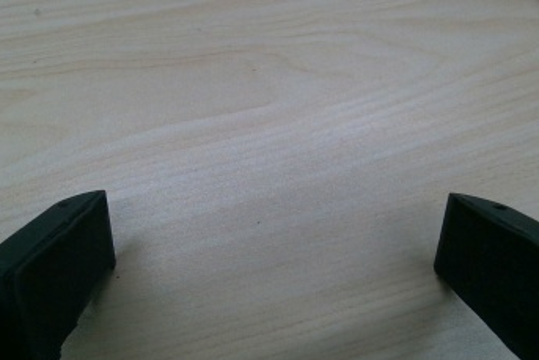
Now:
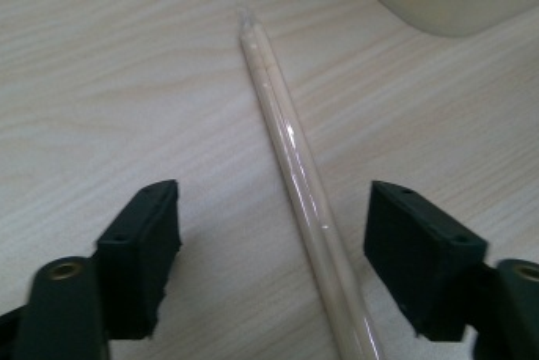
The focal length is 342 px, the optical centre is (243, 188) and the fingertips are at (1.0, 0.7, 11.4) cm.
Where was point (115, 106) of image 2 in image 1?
[420, 32]
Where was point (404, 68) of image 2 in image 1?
out of view
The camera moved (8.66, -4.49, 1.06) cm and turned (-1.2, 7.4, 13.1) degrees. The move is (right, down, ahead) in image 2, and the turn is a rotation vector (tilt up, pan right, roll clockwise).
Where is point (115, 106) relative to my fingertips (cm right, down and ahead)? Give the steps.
Match in image 1: (420, 32)
Lens distortion: small
With the camera's turn undone = (420, 32) rotated by (1.2, -7.4, -13.1) degrees = (331, 1)
Parallax in x = 331 - 115 = 216 px
Pixels from centre = 331 - 243 = 88 px
Depth = (focal length · move right - pixels from centre · move ahead) / parallax = (342 · 8.66 - 88 · 1.06) / 216 = (2961.72 - 93.28) / 216 = 2868.44 / 216 = 13.3 cm
Right of the camera = (x - centre x) · depth / focal length = (115 - 243) · 13.3 / 342 = -5.0 cm
Down from the camera = (y - centre y) · depth / focal length = (106 - 188) · 13.3 / 342 = -3.2 cm
Offset = (right, down, depth) - fingertips = (-5.0, -3.2, 13.3) - (1.0, 0.7, 11.4) = (-6.0, -3.9, 1.9) cm
Between the fingers? no
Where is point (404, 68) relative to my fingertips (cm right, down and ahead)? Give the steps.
Match in image 1: out of view, so can't triangulate
Depth ≈ 14.6 cm
Right of the camera = (x - centre x) · depth / focal length = (404 - 243) · 14.6 / 342 = 6.9 cm
Down from the camera = (y - centre y) · depth / focal length = (68 - 188) · 14.6 / 342 = -5.1 cm
Offset = (right, down, depth) - fingertips = (6.9, -5.1, 14.6) - (1.0, 0.7, 11.4) = (5.9, -5.8, 3.2) cm
Between the fingers? no
